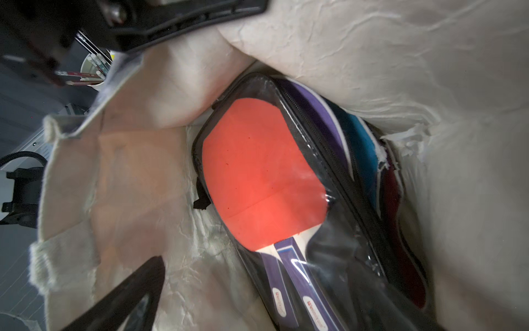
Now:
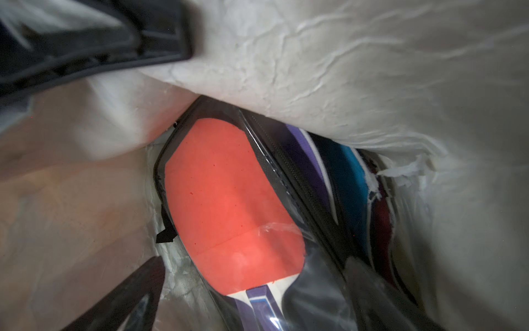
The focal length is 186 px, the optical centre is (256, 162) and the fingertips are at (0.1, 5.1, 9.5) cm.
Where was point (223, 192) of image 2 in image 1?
[256, 160]
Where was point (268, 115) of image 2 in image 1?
[299, 75]
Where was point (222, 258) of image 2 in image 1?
[252, 218]
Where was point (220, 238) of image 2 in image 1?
[251, 201]
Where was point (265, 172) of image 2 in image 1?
[295, 139]
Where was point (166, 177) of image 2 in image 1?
[203, 152]
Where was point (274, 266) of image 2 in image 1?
[299, 220]
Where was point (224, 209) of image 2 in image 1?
[257, 175]
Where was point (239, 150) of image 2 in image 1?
[273, 123]
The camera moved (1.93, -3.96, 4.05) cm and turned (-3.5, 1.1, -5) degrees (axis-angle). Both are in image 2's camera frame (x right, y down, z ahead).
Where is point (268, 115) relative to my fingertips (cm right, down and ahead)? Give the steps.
Match in image 1: (299, 75)
Lens distortion: small, but non-square pixels can throw off triangulation
Depth by eye ~ 8.6 cm
Right of the camera ~ 0.5 cm
Down from the camera ~ -2.0 cm
From the fingertips = (right, down, depth) - fingertips = (0.5, -2.0, 8.6) - (0.1, 5.1, 9.5) = (0.4, -7.1, -0.9) cm
Between the fingers? no
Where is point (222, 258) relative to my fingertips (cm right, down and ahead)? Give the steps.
Match in image 1: (252, 218)
Lens distortion: small
With the camera's turn undone = (252, 218) rotated by (3.5, -1.1, 5) degrees = (244, 205)
Disparity in y = 205 - 258 = -53 px
Pixels from centre = 205 - 162 = 43 px
Depth = (focal length * move down - pixels from centre * move ahead) / disparity = (186 * (-3.96) - 43 * 4.05) / (-53) = (-736.56 - 174.15) / (-53) = -910.71 / (-53) = 17.2 cm
Right of the camera ~ -3.2 cm
Down from the camera ~ 8.2 cm
From the fingertips = (right, down, depth) - fingertips = (-3.2, 8.2, 17.2) - (0.1, 5.1, 9.5) = (-3.3, 3.1, 7.7) cm
Between the fingers? no
